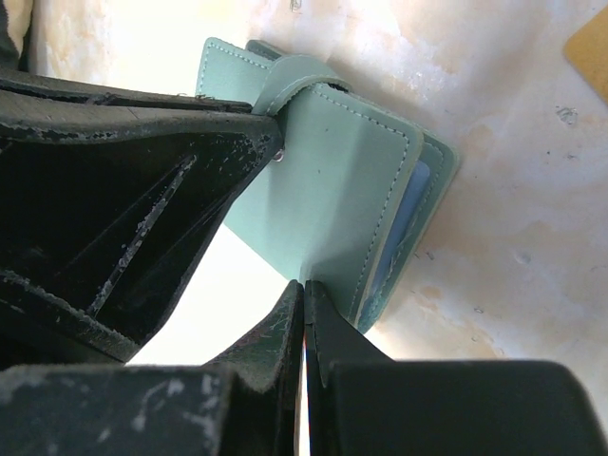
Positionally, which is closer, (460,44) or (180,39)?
(460,44)

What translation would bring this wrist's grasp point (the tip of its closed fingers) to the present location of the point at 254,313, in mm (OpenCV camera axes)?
(-26, 22, 59)

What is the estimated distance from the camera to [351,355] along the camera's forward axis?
0.266ft

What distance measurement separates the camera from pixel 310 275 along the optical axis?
0.144 metres

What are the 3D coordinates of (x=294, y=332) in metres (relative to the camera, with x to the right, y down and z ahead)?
(-0.002, 0.025, 0.098)

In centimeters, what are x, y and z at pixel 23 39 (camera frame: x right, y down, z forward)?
(-24.2, -16.3, 36.1)

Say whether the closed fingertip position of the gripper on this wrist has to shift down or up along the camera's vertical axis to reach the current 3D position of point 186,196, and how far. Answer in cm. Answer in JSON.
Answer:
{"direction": "up", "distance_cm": 3.0}

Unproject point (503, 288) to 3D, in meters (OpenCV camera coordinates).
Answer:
(0.058, 0.018, 0.118)

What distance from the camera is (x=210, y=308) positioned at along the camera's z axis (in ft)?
0.778

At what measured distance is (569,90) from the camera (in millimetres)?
98

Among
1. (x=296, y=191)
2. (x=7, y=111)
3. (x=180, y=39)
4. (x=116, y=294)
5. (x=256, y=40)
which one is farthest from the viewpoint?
(x=180, y=39)

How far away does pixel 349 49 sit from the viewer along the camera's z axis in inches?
5.53

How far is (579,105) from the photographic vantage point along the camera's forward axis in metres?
0.097

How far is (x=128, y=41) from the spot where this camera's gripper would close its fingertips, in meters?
0.197

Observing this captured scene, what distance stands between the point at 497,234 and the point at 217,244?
0.146 meters

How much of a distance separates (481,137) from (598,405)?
7.9 cm

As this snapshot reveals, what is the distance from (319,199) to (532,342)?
76 millimetres

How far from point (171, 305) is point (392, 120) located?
0.264 feet

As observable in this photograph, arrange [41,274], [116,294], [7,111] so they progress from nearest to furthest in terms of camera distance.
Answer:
1. [7,111]
2. [41,274]
3. [116,294]

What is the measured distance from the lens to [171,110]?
106 mm

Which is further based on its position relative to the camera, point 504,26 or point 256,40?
point 256,40

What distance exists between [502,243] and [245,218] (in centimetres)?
9.6

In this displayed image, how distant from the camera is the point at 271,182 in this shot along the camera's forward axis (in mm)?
150

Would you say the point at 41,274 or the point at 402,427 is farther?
the point at 41,274

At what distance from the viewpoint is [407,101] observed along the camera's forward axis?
129 millimetres

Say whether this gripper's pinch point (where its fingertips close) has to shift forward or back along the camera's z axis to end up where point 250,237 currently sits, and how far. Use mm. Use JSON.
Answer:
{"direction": "forward", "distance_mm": 19}

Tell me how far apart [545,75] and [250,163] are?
86mm
